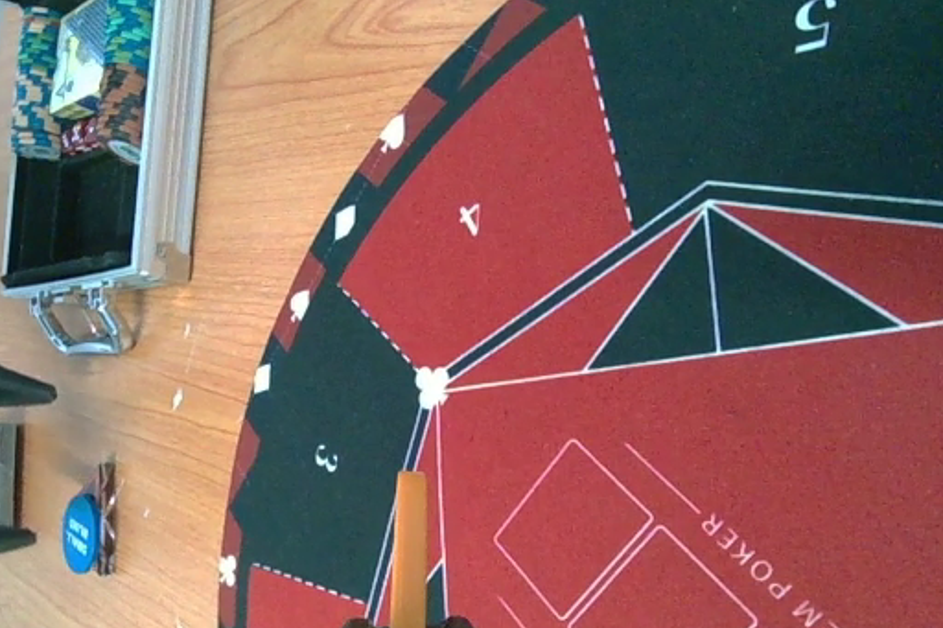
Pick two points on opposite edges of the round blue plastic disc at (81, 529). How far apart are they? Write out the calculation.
True size ≈ 4.7 cm
Endpoints: (81, 494), (81, 571)
Size in the image = 571 − 494 = 77 px
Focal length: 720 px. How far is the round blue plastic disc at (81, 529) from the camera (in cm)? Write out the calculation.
Depth = focal length × true size ÷ size in the image = 720 × 4.7 ÷ 77 = 43.9 cm
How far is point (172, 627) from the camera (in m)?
0.385
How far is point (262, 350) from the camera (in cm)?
34.3
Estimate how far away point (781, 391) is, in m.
0.183
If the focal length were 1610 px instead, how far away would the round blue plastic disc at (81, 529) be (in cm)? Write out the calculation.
Depth = focal length × true size ÷ size in the image = 1610 × 4.7 ÷ 77 = 98.3 cm
